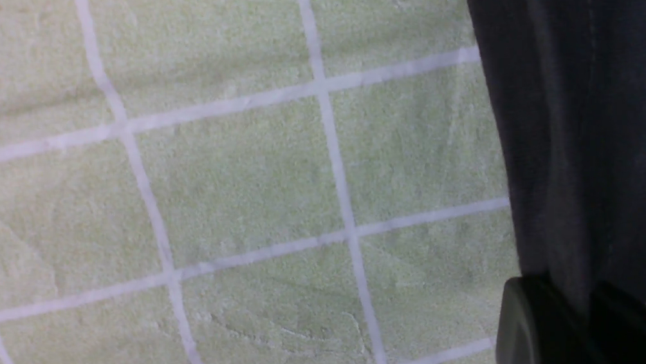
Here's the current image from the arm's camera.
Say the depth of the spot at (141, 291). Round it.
Approximately 16 centimeters.
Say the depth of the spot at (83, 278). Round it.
Approximately 15 centimeters.
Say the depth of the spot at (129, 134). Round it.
Approximately 14 centimeters.
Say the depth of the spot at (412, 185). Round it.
Approximately 15 centimeters.
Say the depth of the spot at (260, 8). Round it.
Approximately 14 centimeters.
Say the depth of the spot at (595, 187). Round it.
Approximately 14 centimeters.
